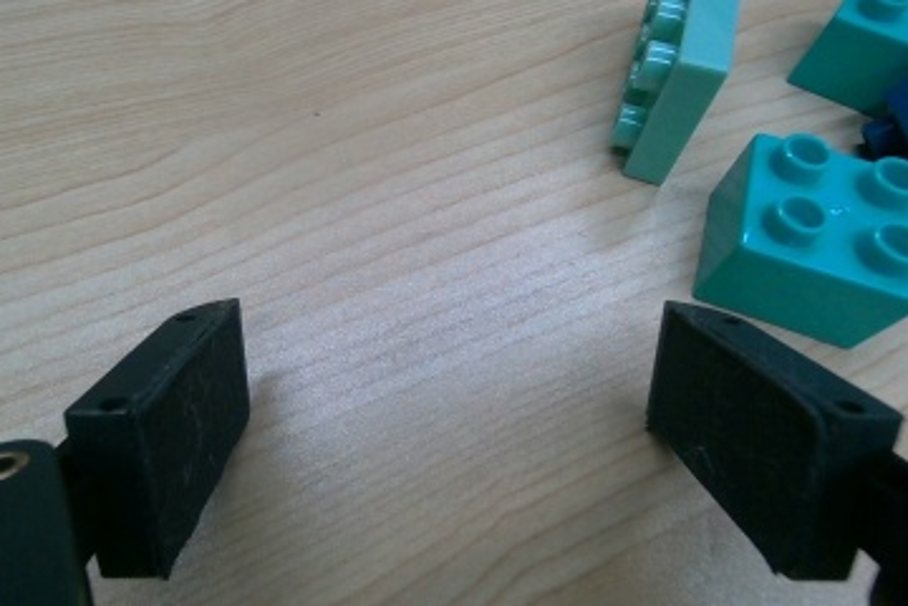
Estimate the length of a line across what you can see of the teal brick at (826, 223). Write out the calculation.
Physical size ≈ 3.6 cm
Endpoints: (799, 331), (844, 155)
Apparent size = √((844 - 799)² + (331 - 155)²) = 182 px
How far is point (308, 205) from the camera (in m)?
0.127
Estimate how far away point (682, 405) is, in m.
0.081
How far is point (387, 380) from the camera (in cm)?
10.7
